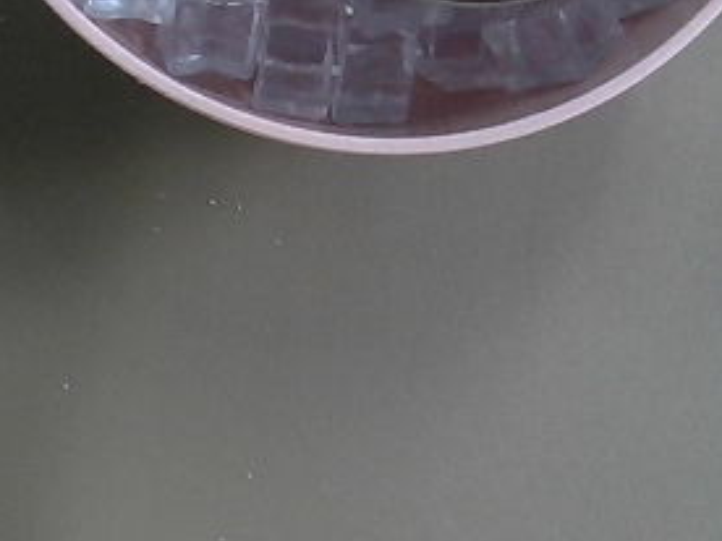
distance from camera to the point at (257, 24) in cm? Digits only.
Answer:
30.6
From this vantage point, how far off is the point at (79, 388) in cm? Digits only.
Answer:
34.6
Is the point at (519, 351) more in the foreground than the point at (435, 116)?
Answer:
no
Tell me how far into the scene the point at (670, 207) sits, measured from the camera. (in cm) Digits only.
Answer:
37.2
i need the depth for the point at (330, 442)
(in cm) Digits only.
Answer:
35.4
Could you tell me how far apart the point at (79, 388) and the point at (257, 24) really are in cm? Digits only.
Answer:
11.8
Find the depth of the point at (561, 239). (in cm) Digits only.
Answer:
36.7
